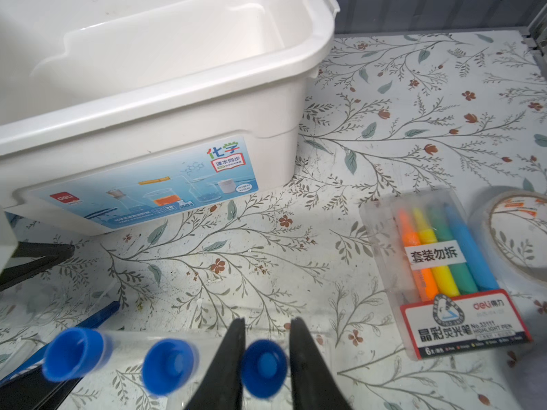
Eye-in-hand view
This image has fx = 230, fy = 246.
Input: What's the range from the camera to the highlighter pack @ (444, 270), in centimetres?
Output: Its depth is about 21.8 cm.
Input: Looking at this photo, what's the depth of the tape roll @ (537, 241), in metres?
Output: The depth is 0.236 m.
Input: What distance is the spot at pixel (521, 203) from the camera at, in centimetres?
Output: It's about 24.1 cm away.
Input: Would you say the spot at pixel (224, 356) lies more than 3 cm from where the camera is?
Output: Yes
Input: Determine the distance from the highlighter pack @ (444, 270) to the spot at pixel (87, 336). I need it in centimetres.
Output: It's about 26.5 cm.
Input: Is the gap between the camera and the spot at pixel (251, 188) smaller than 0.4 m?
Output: Yes
